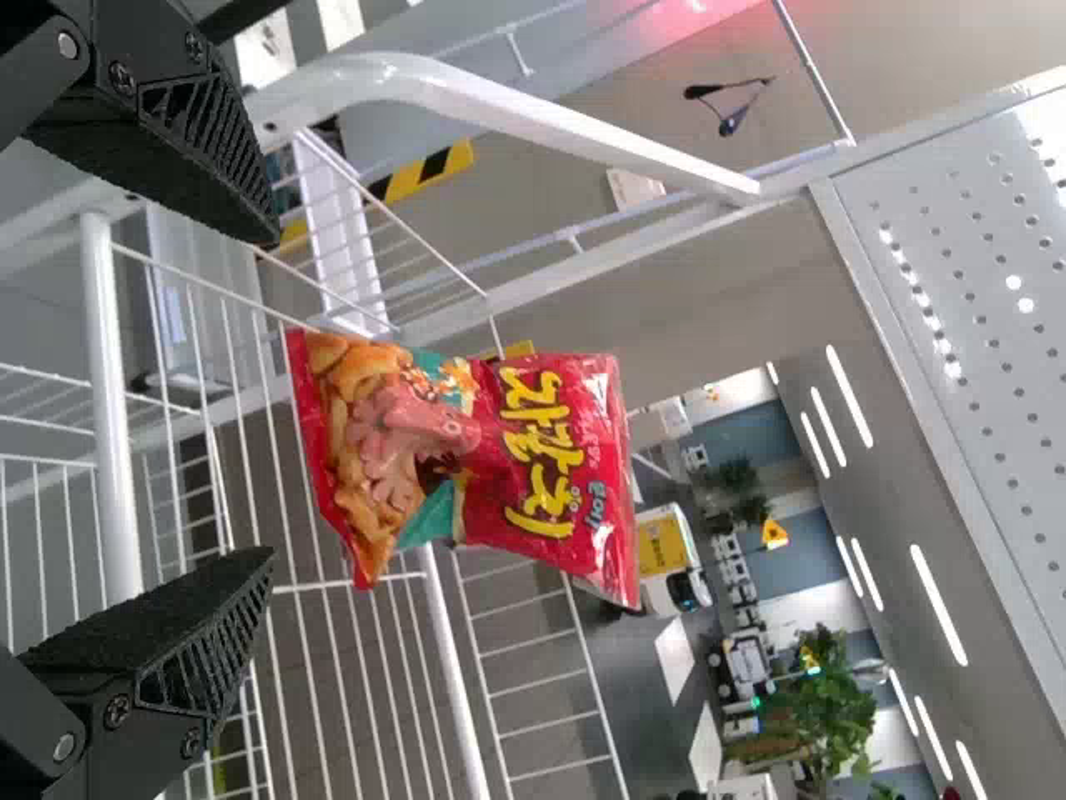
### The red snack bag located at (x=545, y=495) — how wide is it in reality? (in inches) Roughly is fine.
Somewhere near 4 inches.

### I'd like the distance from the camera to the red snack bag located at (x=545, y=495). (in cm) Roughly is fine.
It's about 38 centimeters away.

